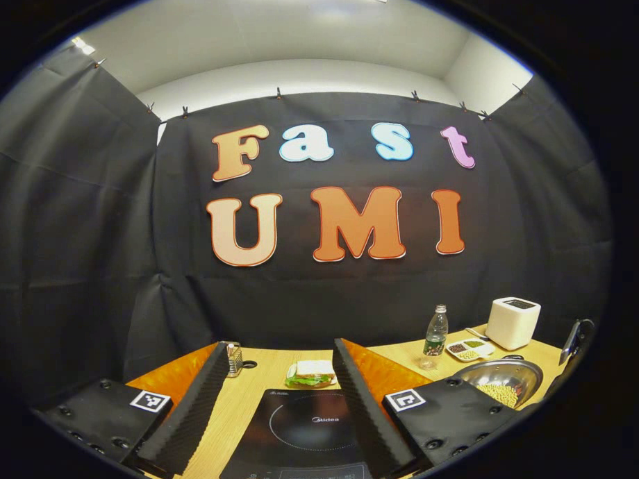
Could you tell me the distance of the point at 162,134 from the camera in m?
0.816

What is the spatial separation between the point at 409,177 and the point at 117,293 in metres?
1.173

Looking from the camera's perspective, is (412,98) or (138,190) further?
(412,98)

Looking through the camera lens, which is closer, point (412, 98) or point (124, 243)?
point (124, 243)

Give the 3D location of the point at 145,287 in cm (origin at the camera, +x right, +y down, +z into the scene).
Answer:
(-65.5, 21.0, 63.9)

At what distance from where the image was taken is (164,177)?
808 mm

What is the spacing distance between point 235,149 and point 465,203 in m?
1.001

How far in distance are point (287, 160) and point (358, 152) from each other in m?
0.295

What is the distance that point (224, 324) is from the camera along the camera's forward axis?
2.643 feet

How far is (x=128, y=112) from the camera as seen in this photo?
0.557 m

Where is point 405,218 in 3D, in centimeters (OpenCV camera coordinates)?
(32.1, -8.8, 77.9)

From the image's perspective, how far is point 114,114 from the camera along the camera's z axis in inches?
18.55

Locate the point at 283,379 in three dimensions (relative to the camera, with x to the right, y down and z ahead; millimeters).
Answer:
(-81, 457, 516)

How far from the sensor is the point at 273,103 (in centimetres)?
87.2

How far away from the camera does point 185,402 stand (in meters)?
0.056

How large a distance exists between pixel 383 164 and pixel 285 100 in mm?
594

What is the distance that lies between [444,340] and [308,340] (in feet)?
1.645

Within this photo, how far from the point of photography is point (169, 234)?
2.580ft

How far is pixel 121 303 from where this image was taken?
499 millimetres

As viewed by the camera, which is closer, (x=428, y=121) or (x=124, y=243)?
(x=124, y=243)

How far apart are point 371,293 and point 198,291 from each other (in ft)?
2.320
